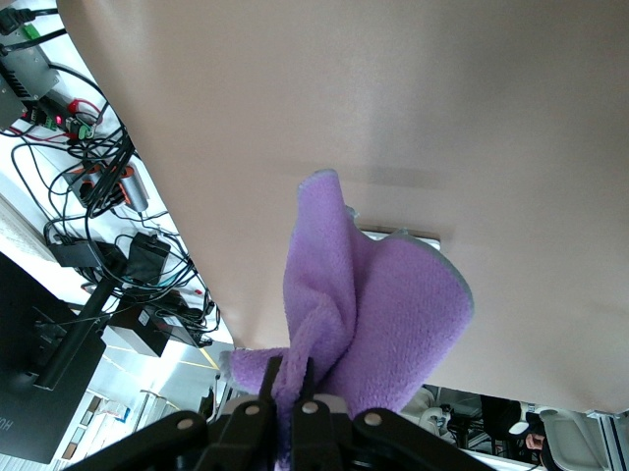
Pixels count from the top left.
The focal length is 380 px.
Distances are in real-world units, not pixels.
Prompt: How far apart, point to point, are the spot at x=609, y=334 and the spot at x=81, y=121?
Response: 919 millimeters

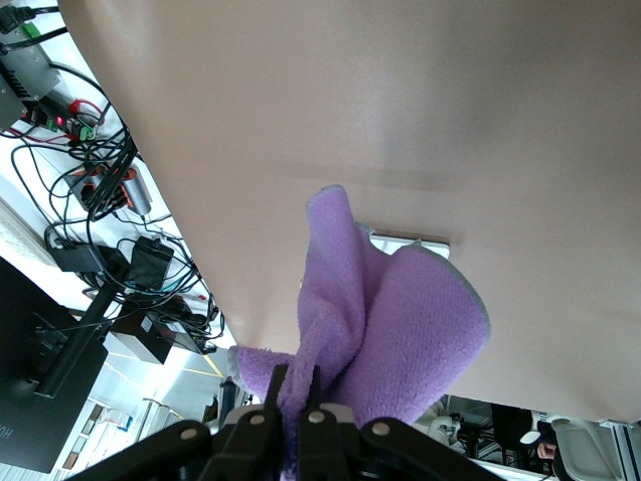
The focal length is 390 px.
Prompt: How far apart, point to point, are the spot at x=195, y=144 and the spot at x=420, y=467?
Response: 527 millimeters

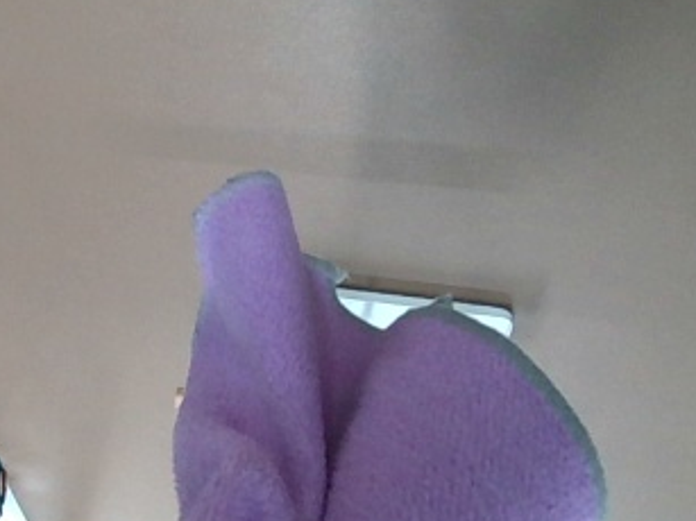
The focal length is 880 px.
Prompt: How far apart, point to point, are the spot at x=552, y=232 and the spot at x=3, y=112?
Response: 337 millimeters

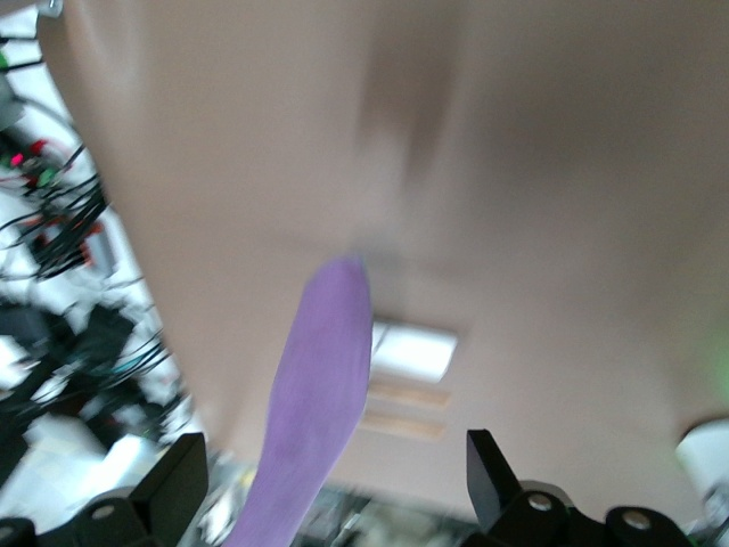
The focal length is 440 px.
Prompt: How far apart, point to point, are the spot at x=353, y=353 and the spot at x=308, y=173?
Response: 237 millimeters

